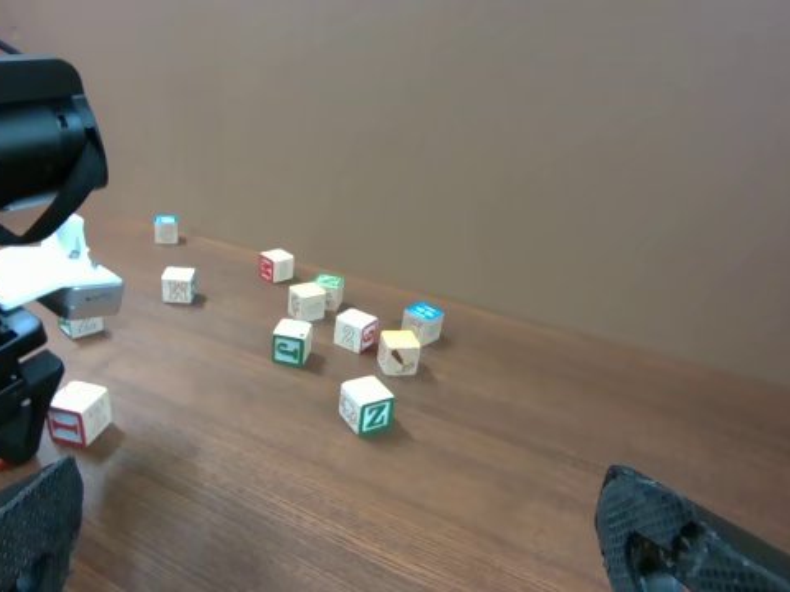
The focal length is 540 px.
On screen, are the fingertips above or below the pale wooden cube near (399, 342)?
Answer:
Below
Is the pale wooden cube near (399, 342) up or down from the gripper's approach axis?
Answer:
down
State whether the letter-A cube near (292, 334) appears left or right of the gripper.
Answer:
left
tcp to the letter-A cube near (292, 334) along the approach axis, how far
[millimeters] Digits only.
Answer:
342
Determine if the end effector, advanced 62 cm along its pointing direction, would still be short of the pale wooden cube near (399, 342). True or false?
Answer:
False
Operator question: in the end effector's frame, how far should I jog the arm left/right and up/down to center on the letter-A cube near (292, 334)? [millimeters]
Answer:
left 45, down 157
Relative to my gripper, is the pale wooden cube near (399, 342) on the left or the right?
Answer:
right
